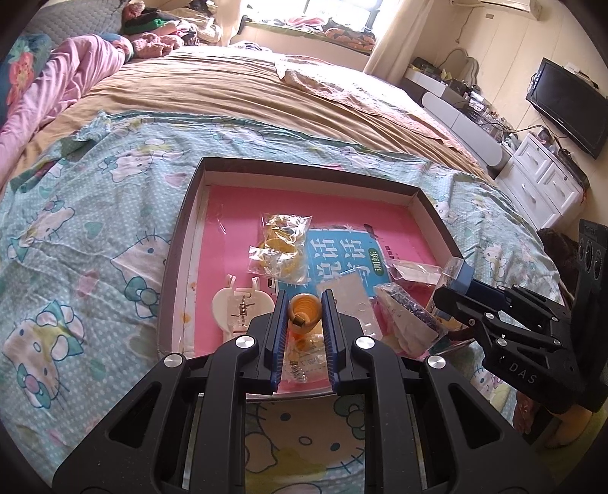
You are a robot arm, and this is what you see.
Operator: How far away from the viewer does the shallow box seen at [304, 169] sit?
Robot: 267 mm
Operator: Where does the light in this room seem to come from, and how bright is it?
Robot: Bright daylight comes in through the window at the back, leaving the room fairly well lit.
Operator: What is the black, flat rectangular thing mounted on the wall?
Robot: A television
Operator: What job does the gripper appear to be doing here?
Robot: Handling small items in a box
